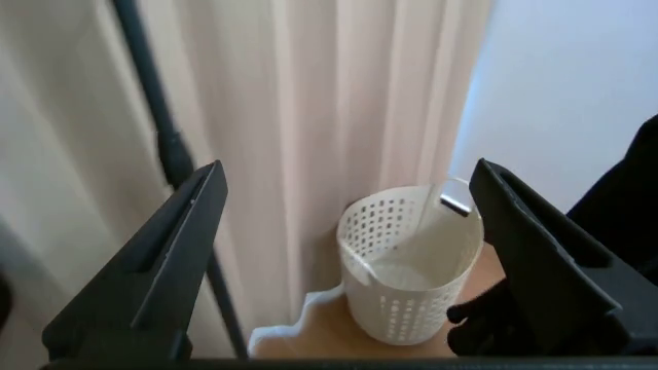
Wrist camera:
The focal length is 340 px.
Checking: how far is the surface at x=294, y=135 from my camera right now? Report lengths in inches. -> The surface at x=294, y=135 lies at roughly 29 in from the camera.
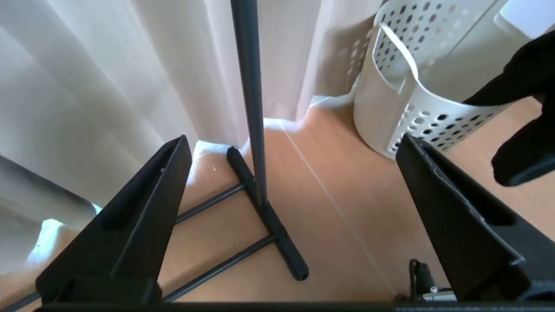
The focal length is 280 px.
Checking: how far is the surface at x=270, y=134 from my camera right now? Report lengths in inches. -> The surface at x=270, y=134 lies at roughly 36 in from the camera.
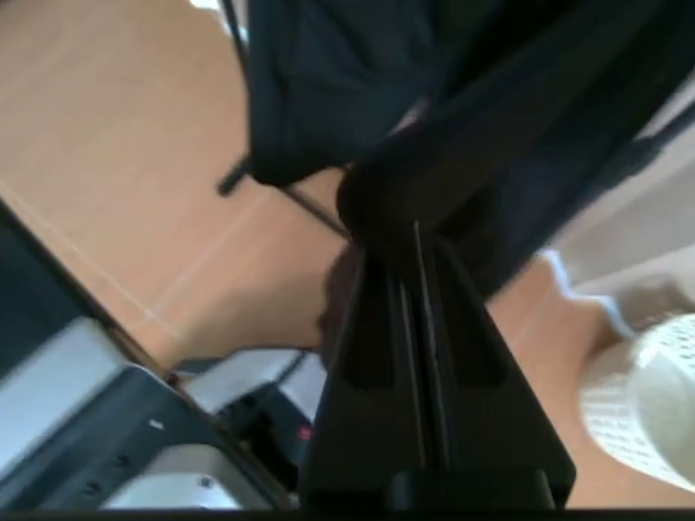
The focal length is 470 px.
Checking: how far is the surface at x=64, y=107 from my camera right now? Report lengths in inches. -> The surface at x=64, y=107 lies at roughly 58 in from the camera.
